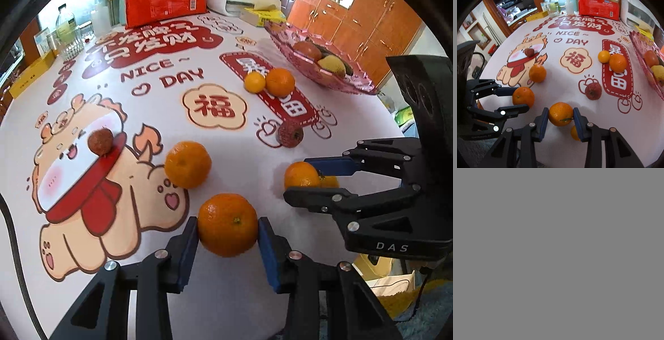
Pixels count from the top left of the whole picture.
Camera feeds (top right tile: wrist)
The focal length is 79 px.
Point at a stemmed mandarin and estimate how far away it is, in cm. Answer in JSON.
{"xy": [560, 114], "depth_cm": 10.3}
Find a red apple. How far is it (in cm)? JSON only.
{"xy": [592, 91], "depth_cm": 12.4}
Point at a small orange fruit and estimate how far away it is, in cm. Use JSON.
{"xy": [574, 133], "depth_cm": 11.0}
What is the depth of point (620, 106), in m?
0.125
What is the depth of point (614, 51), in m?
0.179
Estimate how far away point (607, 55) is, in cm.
14.7
